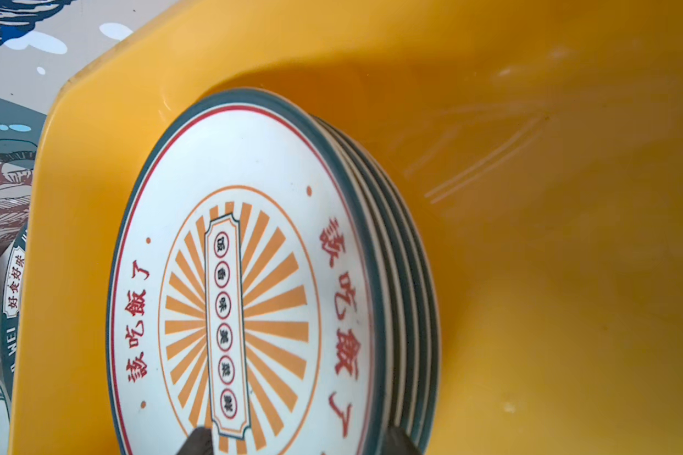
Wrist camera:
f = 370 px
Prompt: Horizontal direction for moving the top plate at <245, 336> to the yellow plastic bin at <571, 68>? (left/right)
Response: Right

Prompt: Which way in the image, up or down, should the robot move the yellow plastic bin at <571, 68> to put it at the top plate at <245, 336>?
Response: Down

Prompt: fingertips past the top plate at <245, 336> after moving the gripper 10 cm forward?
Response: Yes

